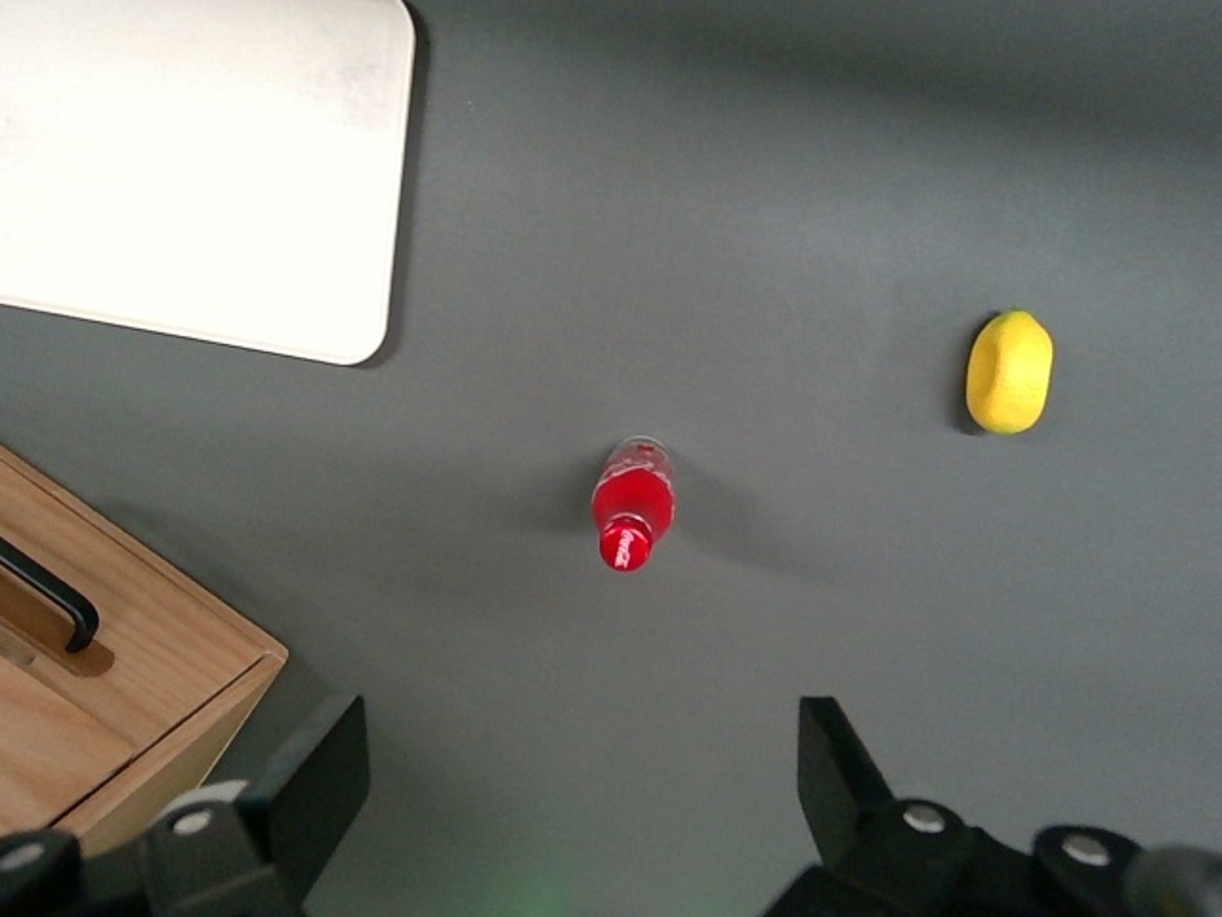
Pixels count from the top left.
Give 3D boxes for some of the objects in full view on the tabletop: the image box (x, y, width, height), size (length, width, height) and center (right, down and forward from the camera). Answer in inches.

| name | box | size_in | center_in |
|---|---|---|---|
| red soda bottle | [592, 437, 84, 134] | [1.9, 1.7, 7.5] | [0.7, 0.7, 19.0] |
| yellow lemon | [966, 309, 88, 125] | [3.2, 1.7, 2.1] | [10.8, -2.4, 20.2] |

